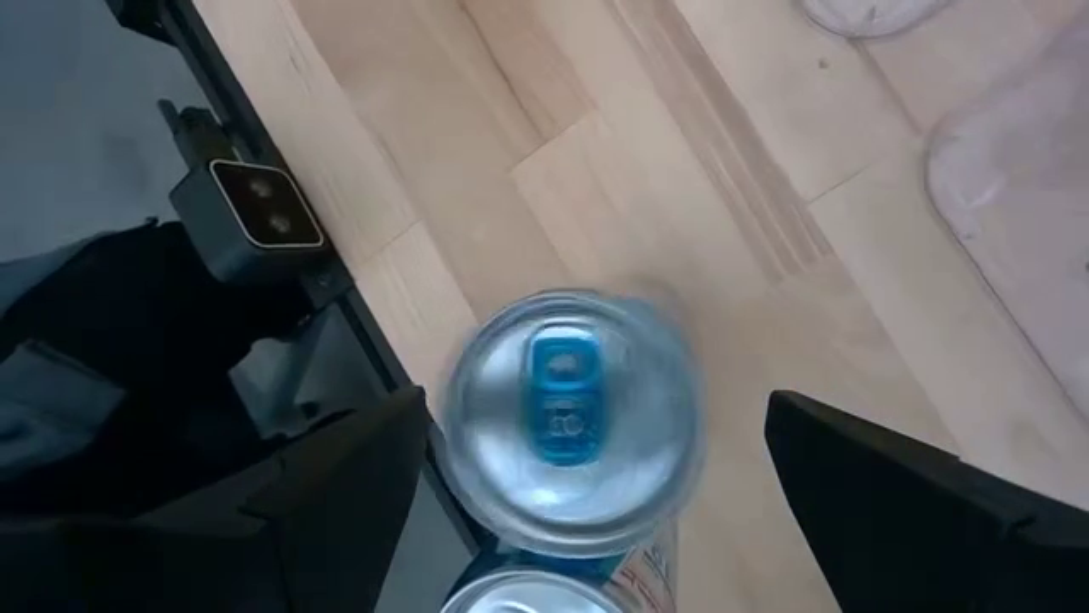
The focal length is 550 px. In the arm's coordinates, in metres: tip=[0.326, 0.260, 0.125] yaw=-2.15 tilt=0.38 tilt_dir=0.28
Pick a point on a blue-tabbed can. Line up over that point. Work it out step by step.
Blue-tabbed can: pixel (570, 418)
Where the gripper would land: (612, 386)
Gap right in the image ≈ -0.009 m
Gap up in the image ≈ -0.007 m
Image right, in the arm's axes = (cos(yaw), sin(yaw)) = (cos(-2.15), sin(-2.15)) = (-0.547, -0.837)
Image up, in the arm's axes = (-sin(yaw), cos(yaw)) = (0.837, -0.547)
Move = gap right × image right + gap up × image up = -0.009 × (-0.547, -0.837) + (-0.007) × (0.837, -0.547) = (-0.001, 0.011) m
Target = tip + move = (0.326, 0.260) + (-0.001, 0.011) = (0.325, 0.271) m
Length of the move = √((-0.001)² + 0.011²) = 0.011 m
Lined up before moving (within 0.02 m)? 0.011 < 0.02, so yes
